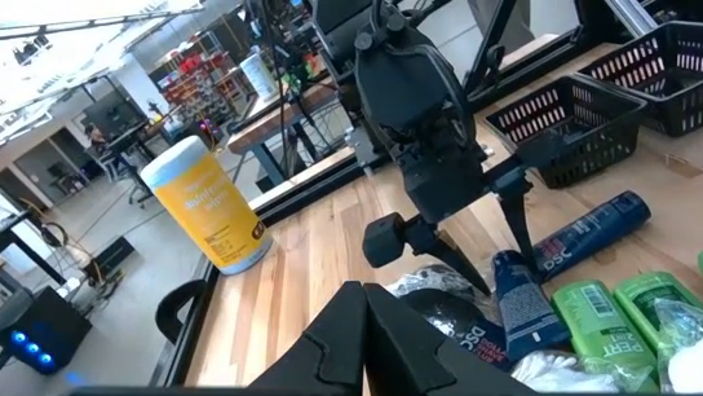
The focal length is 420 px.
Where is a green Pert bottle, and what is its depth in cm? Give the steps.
Location: (609, 341)
Edge pixels: (586, 356), (631, 323)
Span in the image = sqrt((631 - 586)^2 + (356 - 323)^2) = 56 px
Physical span ≈ 3.7 cm
Depth = focal length * physical span / span in the image = 420 * 3.7 / 56 = 27.8 cm
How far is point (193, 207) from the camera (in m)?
0.638
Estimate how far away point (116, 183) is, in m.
5.589
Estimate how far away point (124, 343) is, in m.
3.003
